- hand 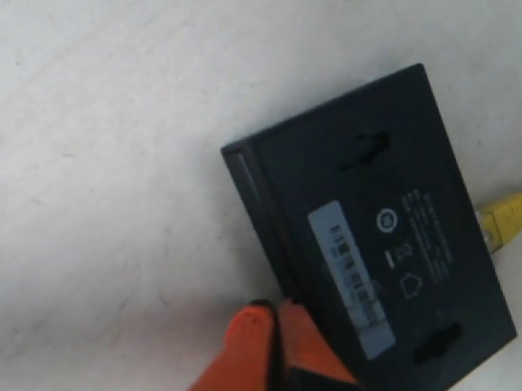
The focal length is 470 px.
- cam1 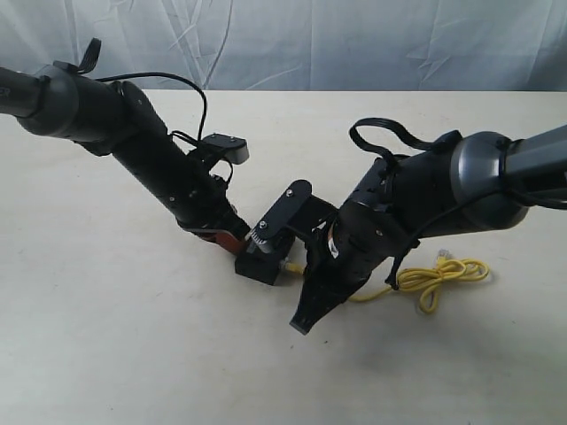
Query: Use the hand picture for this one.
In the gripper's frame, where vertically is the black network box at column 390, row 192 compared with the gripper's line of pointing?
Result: 0.035 metres up
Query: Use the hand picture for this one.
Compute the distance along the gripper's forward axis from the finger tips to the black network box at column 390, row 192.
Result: 0.010 metres
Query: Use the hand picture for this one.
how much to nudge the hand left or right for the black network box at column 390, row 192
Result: 0.027 metres right
